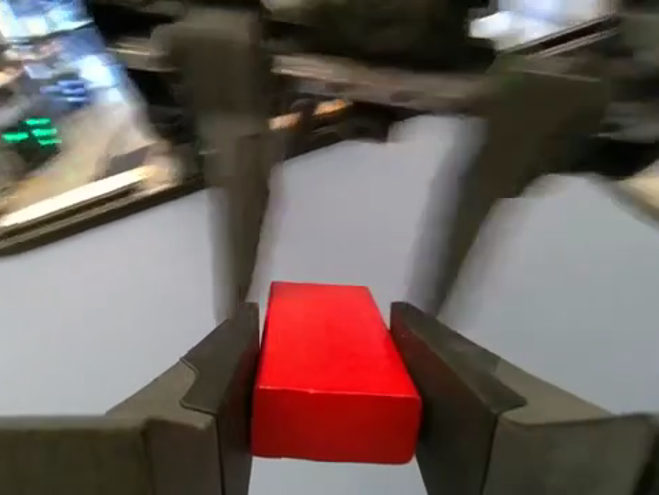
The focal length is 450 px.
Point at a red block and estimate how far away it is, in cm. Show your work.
Position in the image: (338, 403)
Opposite edges: (258, 369), (408, 377)
Size in pixels = sqrt((408 - 258)^2 + (377 - 369)^2) = 150 px
Actual size: about 2.9 cm
Distance = focal length * actual size / size in pixels = 450 * 2.9 / 150 = 8.7 cm
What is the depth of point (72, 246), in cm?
58.1
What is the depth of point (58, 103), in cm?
491.4
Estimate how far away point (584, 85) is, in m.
0.109
